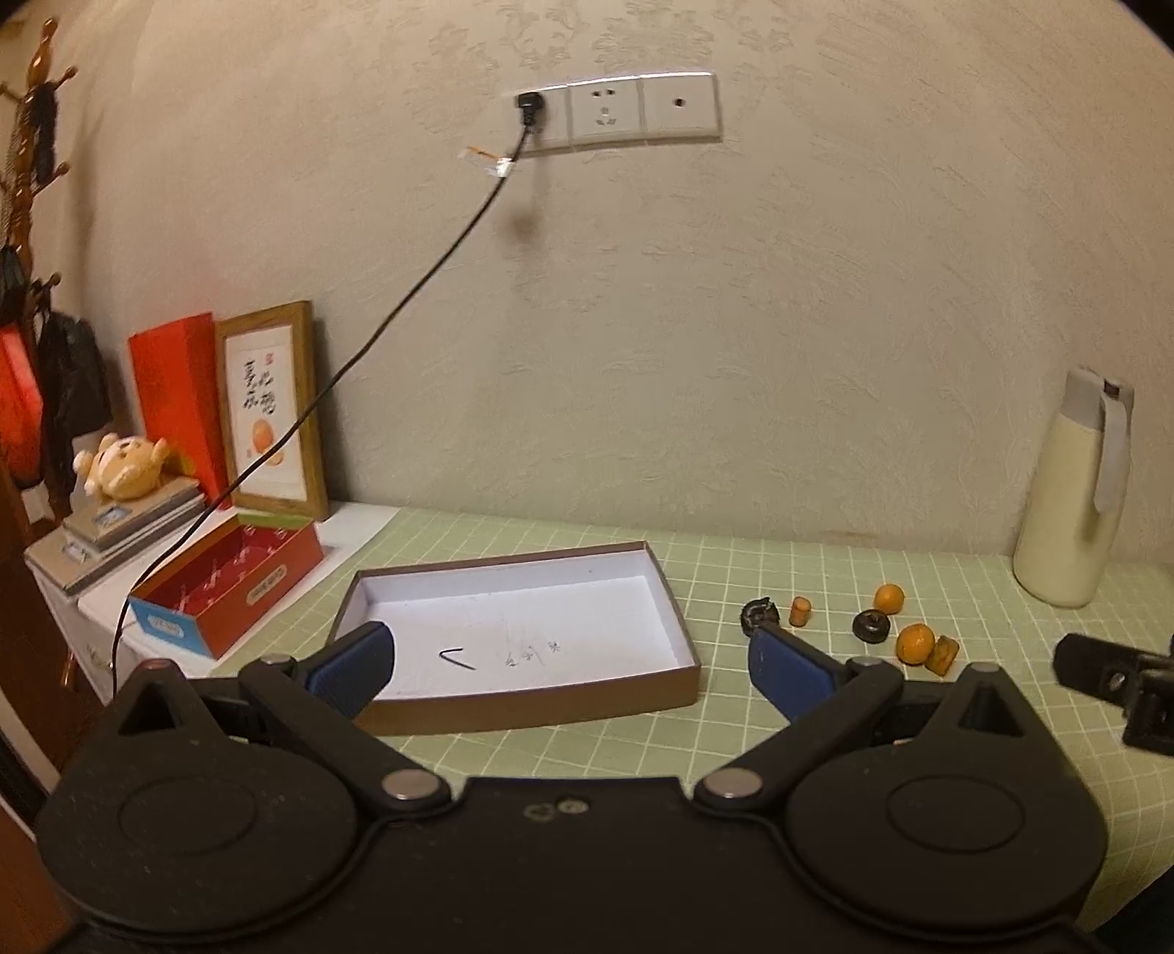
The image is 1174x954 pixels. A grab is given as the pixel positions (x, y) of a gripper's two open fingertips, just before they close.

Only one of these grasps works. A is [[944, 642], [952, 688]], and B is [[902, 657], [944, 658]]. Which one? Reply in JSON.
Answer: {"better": "A", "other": "too_narrow"}

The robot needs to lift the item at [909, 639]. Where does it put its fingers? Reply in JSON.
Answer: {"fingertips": [[886, 641], [960, 672]]}

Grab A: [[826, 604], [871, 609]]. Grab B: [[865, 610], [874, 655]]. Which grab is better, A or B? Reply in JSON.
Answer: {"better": "B", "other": "misses"}

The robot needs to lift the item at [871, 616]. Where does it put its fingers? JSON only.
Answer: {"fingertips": [[846, 625], [892, 631]]}

